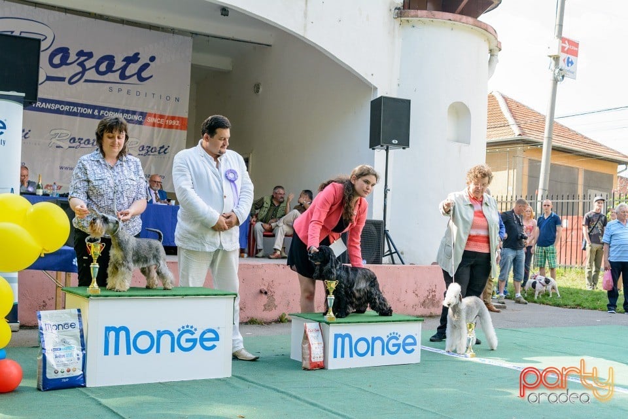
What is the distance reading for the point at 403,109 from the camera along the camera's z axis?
962cm

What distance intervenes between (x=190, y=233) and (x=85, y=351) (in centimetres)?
115

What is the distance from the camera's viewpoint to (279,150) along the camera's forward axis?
41.6ft

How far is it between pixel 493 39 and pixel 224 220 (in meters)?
8.25

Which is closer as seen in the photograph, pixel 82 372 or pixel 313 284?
pixel 82 372

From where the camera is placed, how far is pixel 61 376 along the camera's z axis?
3828 millimetres

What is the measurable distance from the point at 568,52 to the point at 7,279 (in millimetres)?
13718

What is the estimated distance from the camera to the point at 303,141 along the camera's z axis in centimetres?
1195

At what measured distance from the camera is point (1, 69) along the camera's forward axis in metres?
5.51

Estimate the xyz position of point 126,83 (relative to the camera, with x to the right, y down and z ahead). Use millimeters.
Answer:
(-3405, -2288, 11812)

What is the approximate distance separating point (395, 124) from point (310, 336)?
5389 millimetres

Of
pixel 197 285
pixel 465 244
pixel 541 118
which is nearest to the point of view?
pixel 197 285

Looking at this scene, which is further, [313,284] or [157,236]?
[157,236]

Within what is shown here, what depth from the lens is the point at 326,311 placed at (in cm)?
488

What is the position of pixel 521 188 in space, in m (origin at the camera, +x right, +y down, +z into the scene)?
(7.51, -0.77, 23.52)

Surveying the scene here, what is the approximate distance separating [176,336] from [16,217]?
1.24m

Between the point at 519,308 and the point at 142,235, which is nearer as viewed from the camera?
the point at 142,235

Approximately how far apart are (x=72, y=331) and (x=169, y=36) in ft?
29.6

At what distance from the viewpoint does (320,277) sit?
4.79m

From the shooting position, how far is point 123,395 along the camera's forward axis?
12.5 ft

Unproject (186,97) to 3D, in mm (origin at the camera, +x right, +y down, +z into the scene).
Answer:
(-2441, -2140, 12477)

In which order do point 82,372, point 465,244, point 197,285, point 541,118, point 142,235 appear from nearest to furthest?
point 82,372
point 197,285
point 465,244
point 142,235
point 541,118

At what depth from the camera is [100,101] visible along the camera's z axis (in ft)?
38.1
